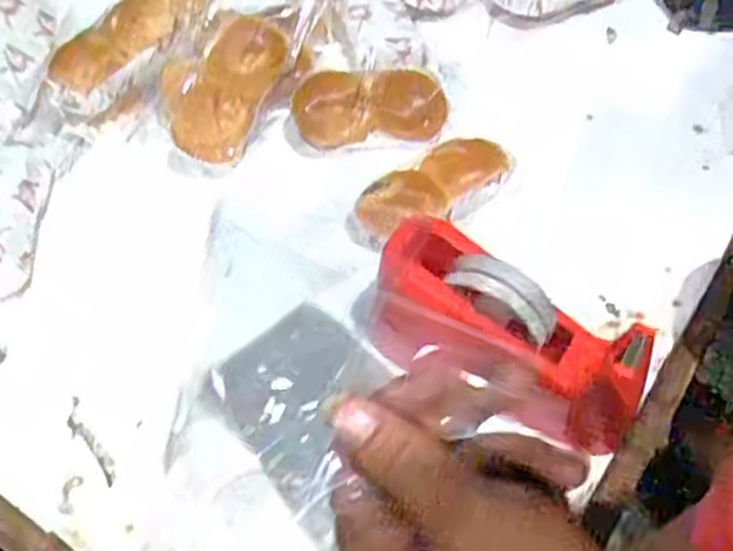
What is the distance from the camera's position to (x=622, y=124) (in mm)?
928

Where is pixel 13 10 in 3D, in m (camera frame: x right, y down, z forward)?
(-0.360, -0.271, 0.836)

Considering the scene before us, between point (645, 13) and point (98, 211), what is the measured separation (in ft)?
2.04

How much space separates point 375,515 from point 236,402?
368 mm

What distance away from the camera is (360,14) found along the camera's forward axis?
0.84 m

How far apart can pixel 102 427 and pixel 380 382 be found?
20.7cm

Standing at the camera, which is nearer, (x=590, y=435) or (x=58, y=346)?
(x=590, y=435)

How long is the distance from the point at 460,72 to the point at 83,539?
2.010ft

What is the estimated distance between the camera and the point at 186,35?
2.692 ft

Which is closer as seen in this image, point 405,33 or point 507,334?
point 507,334

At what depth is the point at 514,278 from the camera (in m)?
0.55

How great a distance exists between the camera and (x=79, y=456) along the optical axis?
23.31 inches

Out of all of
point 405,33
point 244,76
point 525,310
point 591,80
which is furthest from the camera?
point 591,80

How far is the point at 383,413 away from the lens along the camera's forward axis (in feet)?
0.87

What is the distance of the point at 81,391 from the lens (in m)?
0.62

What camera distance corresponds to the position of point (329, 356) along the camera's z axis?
631mm

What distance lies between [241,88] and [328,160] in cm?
10.1

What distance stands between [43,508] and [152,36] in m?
0.44

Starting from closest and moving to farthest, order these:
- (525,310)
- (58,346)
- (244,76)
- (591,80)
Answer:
1. (525,310)
2. (58,346)
3. (244,76)
4. (591,80)

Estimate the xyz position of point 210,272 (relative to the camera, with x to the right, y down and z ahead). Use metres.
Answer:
(-0.133, -0.003, 0.699)

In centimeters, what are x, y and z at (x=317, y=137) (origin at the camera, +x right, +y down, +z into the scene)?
(-4.6, -12.9, 76.1)

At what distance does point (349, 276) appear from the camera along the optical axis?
2.261 feet

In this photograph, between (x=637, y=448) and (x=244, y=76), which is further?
(x=244, y=76)
